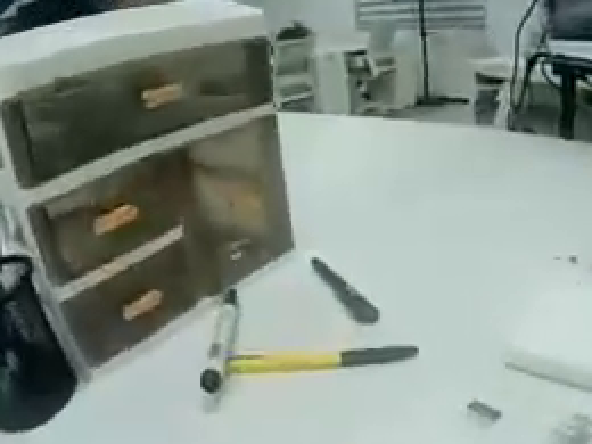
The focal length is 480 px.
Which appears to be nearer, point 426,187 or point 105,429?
point 105,429

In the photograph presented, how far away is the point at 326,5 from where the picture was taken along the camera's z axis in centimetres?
513.9

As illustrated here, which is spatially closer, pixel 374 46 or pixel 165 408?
pixel 165 408

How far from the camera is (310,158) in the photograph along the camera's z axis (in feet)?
2.50

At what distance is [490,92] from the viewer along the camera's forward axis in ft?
7.83

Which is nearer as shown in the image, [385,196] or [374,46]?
[385,196]

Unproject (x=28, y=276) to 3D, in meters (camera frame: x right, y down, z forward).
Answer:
(-0.179, 0.033, 0.283)

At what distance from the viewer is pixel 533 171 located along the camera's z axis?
1.943 ft

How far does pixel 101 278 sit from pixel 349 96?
13.214ft

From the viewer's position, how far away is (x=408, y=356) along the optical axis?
29.8 cm

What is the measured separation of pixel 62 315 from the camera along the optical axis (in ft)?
0.97

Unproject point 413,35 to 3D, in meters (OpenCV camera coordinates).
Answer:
(1.184, -1.986, 4.694)

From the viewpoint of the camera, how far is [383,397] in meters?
0.27

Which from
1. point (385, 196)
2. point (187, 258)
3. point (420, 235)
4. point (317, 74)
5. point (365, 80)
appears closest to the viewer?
point (187, 258)

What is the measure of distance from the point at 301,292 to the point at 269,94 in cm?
16.9

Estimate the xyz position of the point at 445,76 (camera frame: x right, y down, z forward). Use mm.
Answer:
(1505, -1530, 4651)

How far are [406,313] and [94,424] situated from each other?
23.8 centimetres

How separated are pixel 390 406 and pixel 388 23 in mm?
5246

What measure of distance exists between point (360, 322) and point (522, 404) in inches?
5.57

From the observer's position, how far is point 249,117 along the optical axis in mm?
388

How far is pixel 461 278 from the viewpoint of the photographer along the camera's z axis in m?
0.38

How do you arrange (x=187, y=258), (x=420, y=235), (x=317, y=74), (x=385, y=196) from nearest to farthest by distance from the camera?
(x=187, y=258) → (x=420, y=235) → (x=385, y=196) → (x=317, y=74)

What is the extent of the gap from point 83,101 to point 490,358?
1.018 feet
